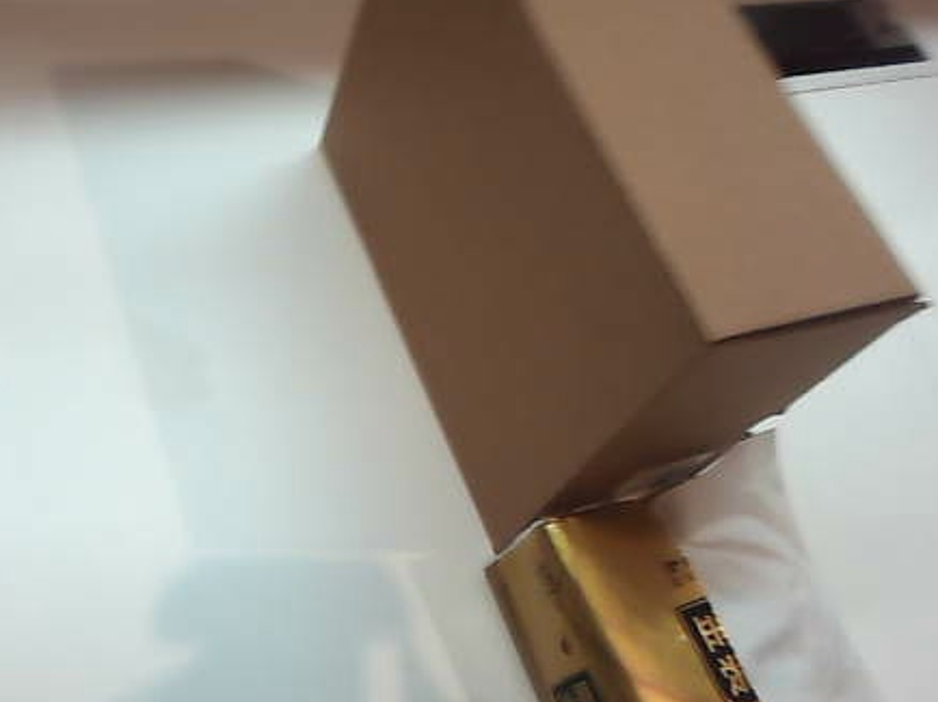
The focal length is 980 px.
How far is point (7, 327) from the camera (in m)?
0.410
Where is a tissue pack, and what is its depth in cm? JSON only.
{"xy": [623, 640], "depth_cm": 35.5}
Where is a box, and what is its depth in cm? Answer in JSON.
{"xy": [627, 258], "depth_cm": 30.5}
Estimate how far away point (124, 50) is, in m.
0.508
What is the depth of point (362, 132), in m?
0.462
